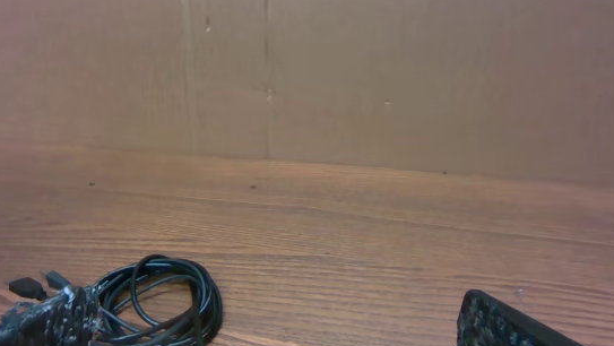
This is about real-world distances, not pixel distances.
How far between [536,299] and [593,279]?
0.08 metres

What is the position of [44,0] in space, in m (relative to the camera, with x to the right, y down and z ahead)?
(-0.459, -0.302, 0.605)

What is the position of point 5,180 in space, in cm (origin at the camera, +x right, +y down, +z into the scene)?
(-49.2, 1.2, 56.0)

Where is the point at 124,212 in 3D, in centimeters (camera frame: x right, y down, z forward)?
(-24.8, 5.3, 48.3)

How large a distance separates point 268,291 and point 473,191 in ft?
1.18

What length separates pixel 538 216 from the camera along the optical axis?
19.66 inches

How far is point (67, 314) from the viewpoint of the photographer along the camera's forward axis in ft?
0.25

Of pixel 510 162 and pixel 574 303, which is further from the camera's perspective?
pixel 510 162

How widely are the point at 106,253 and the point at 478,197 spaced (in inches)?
19.54

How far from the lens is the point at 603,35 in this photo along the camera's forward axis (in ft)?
1.68

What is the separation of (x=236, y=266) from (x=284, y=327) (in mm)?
97

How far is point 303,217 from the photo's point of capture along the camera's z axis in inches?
18.95

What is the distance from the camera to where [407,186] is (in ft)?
1.87

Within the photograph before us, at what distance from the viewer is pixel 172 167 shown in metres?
0.62

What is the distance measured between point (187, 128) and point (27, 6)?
0.35 meters

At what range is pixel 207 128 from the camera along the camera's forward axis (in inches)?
25.68

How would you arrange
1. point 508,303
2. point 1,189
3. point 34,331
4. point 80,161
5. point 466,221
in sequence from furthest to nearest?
point 80,161, point 1,189, point 466,221, point 508,303, point 34,331

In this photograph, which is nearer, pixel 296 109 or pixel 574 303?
pixel 574 303

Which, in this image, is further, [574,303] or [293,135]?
[293,135]

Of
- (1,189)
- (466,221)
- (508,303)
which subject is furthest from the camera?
(1,189)

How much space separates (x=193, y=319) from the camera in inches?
11.74

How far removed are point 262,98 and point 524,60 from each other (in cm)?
39.1

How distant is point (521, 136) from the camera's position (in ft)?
1.90
